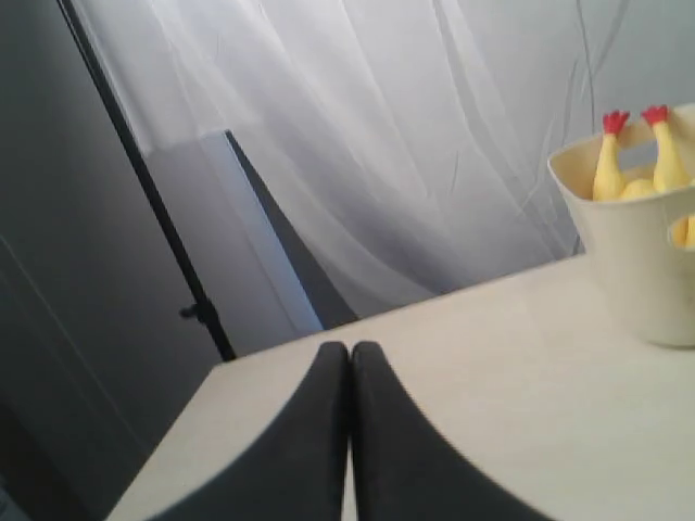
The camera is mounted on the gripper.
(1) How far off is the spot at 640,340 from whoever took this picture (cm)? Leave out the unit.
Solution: 47.0
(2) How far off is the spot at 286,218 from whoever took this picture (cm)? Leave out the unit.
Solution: 100.9
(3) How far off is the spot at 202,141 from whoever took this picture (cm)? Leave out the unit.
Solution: 98.2
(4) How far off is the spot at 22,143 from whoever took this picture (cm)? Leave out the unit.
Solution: 111.5
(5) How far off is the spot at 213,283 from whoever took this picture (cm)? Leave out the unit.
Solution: 114.9
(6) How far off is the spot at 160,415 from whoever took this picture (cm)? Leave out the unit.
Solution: 138.9
